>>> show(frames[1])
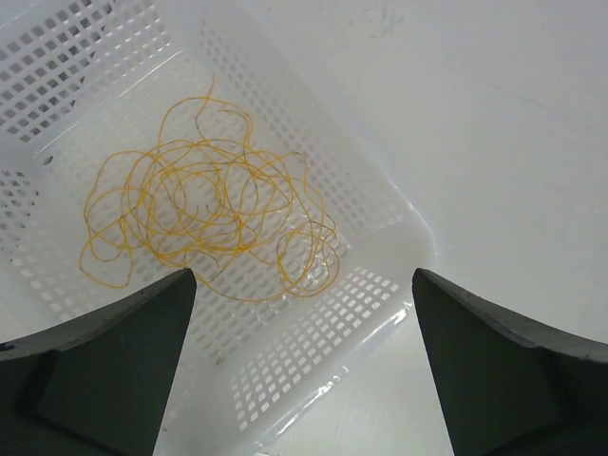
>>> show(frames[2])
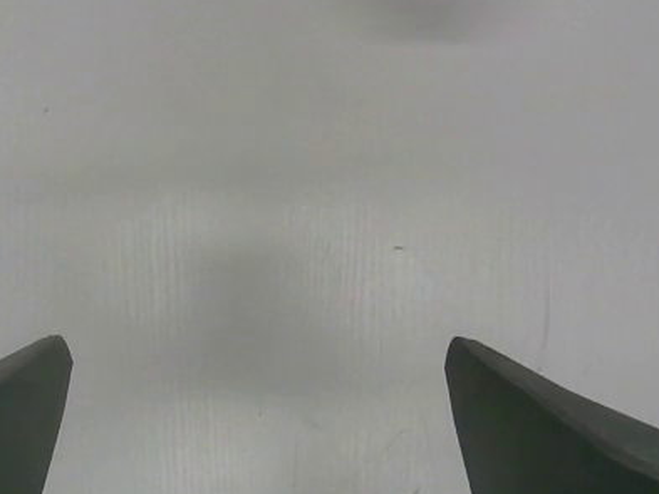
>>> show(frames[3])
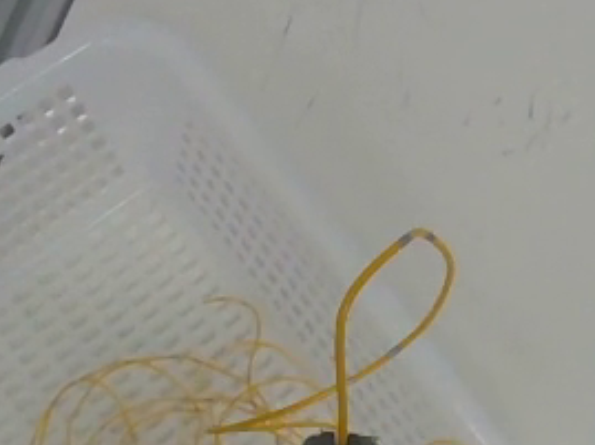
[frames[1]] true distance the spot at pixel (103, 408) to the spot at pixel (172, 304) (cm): 4.4
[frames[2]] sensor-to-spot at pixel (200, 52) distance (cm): 38.2
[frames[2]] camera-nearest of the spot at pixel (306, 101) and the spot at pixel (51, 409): spot at pixel (51, 409)
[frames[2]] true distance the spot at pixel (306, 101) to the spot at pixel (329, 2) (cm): 6.1
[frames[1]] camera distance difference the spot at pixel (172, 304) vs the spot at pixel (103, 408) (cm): 4.1
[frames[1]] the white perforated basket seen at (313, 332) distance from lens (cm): 31.5
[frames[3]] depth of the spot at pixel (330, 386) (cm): 43.9
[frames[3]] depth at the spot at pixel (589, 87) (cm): 50.9
